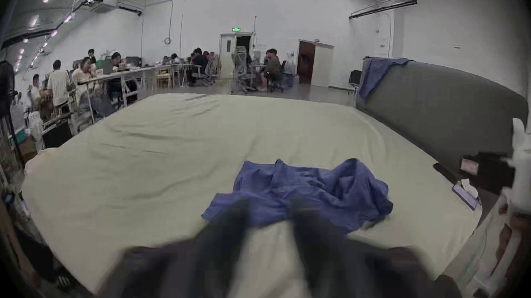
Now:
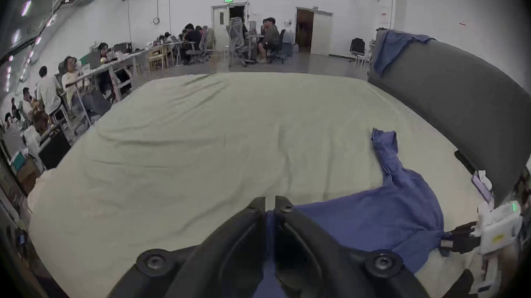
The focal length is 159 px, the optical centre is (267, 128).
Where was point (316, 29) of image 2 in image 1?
[317, 61]
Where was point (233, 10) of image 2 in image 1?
[240, 39]
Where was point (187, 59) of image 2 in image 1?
[192, 81]
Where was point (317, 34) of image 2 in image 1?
[317, 67]
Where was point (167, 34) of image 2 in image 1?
[175, 55]
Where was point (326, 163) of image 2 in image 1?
[288, 162]
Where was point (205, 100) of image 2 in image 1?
[200, 113]
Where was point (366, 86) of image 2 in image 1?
[351, 111]
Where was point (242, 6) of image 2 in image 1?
[248, 36]
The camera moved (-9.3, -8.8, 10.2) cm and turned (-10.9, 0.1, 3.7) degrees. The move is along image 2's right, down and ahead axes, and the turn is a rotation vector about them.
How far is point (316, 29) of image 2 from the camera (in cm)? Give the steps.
In image 1: (317, 61)
Lens distortion: too large to triangulate
Depth by eye ≈ 591.9 cm
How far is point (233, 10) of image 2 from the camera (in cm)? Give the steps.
In image 1: (240, 39)
Lens distortion: too large to triangulate
Depth by eye ≈ 529.1 cm
